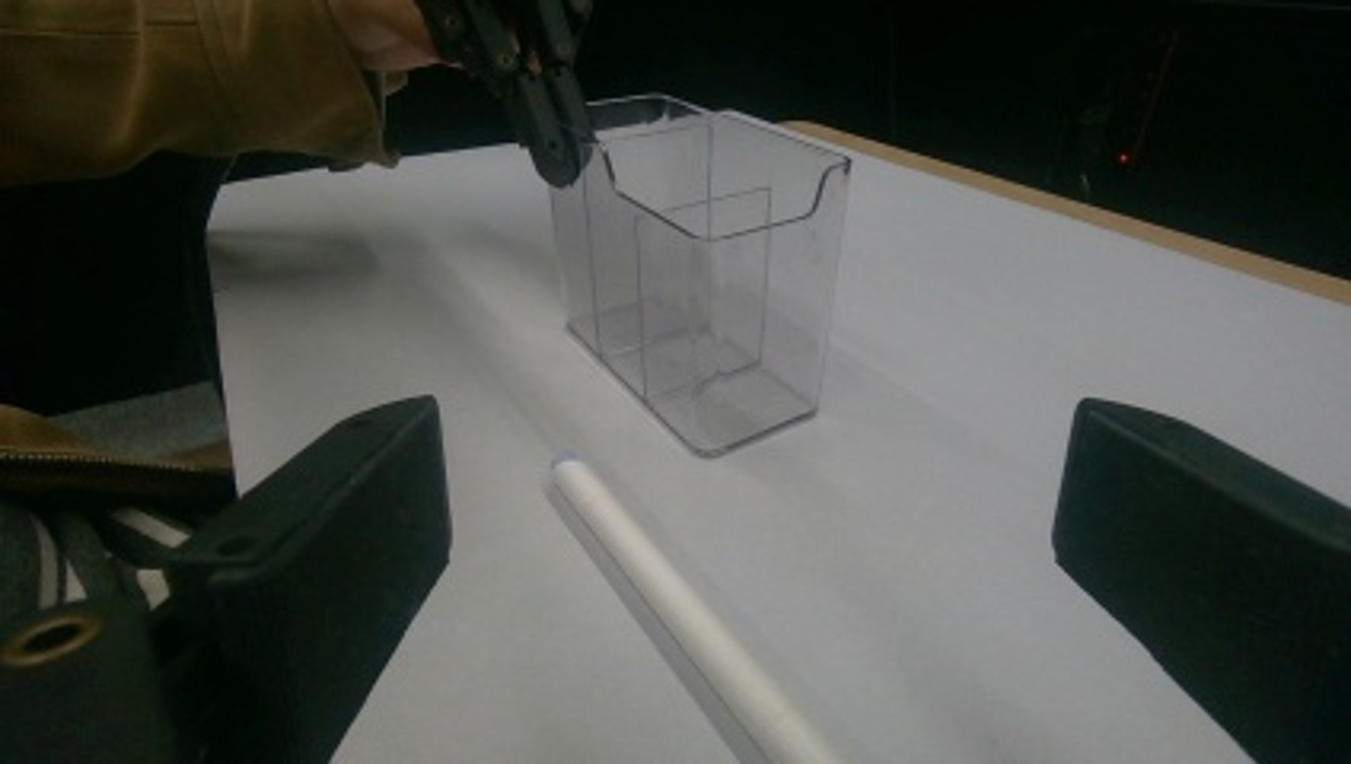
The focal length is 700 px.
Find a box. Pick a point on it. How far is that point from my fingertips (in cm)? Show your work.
Where the fingertips would meet: at (729, 421), depth ~ 11.2 cm
Box: at (702, 208), depth ~ 28.2 cm
Ahead = object depth - fingertip depth = 28.2 - 11.2 = 17.0 cm
Right of the fingertips ~ 0.3 cm
Down from the fingertips ~ -7.7 cm
Distance = sqrt(ahead**2 + right**2 + down**2) = sqrt(17.0**2 + 0.3**2 + (-7.7)**2) = 18.7 cm
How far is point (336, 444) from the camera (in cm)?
7.4
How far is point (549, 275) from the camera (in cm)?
40.0
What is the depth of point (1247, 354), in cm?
32.2
